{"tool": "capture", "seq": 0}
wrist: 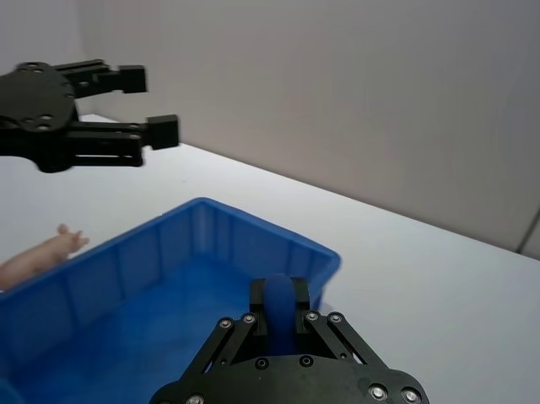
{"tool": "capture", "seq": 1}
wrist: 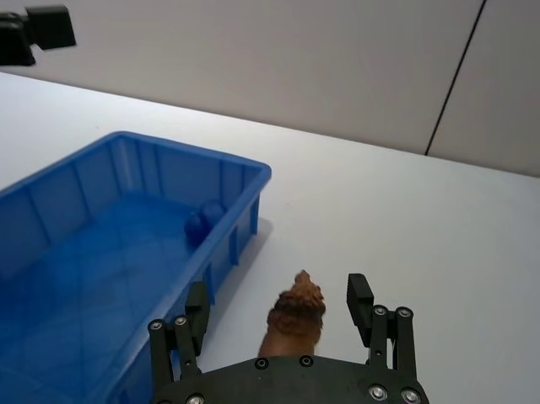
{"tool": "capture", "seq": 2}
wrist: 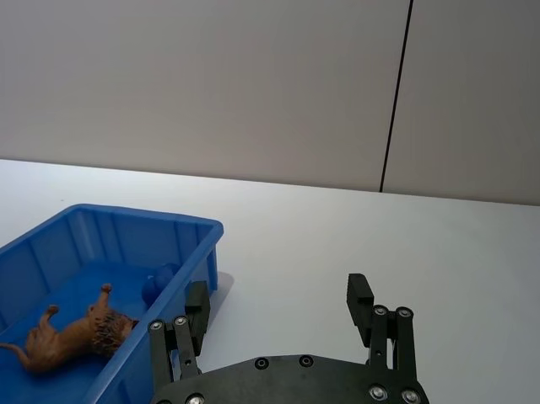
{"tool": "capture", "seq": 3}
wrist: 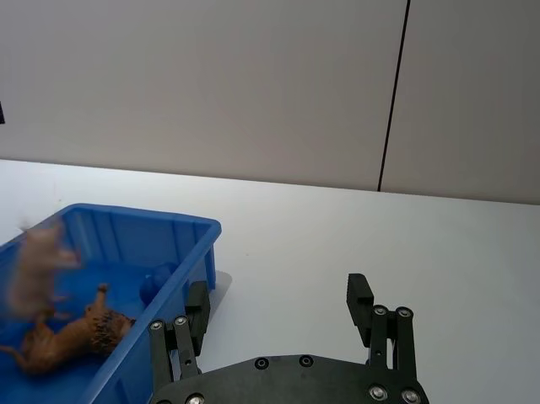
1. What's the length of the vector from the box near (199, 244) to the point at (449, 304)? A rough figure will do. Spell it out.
twenty-six centimetres
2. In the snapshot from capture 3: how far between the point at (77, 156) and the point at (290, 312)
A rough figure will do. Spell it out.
fifty-six centimetres
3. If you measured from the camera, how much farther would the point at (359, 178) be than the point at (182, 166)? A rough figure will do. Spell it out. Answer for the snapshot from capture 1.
twelve centimetres
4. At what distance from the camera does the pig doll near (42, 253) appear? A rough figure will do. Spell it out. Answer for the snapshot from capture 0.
thirty-two centimetres
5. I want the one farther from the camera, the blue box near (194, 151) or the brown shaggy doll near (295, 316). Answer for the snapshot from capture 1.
the blue box
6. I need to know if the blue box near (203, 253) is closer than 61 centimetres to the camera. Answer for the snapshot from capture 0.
yes
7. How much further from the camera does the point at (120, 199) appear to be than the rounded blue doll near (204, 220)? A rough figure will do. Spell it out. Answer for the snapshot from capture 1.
seven centimetres
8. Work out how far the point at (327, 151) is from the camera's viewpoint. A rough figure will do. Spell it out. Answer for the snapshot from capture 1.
fifty-two centimetres
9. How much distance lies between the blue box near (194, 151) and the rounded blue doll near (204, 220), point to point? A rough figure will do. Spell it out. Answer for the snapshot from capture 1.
eight centimetres
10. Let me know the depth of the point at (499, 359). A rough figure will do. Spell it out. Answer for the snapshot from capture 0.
thirty-one centimetres
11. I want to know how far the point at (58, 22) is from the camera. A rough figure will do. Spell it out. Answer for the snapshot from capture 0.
seventy-one centimetres
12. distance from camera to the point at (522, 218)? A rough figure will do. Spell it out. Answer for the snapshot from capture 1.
forty-one centimetres
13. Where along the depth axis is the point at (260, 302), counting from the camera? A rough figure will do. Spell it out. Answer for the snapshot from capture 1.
twenty-eight centimetres
